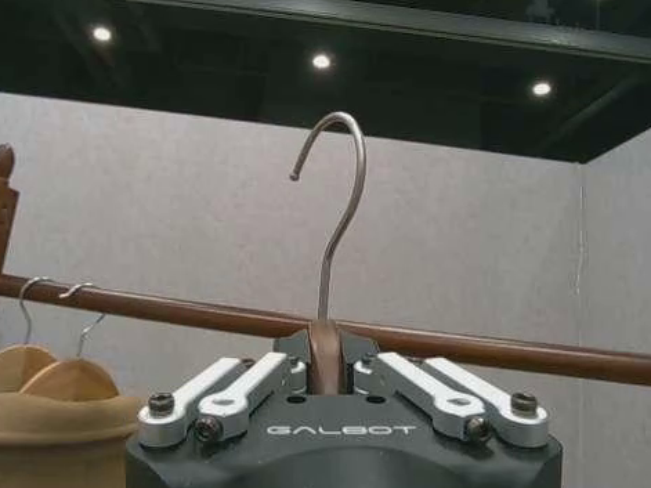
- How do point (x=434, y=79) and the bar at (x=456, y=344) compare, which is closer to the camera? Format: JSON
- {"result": "bar at (x=456, y=344)"}
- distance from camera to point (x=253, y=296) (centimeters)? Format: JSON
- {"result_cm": 209.5}
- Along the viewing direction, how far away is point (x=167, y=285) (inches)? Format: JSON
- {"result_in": 81.7}
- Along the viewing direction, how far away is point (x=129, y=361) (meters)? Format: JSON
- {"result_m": 2.035}
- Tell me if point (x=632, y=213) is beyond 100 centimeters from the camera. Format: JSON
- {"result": true}
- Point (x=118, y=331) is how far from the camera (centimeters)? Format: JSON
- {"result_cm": 202.6}
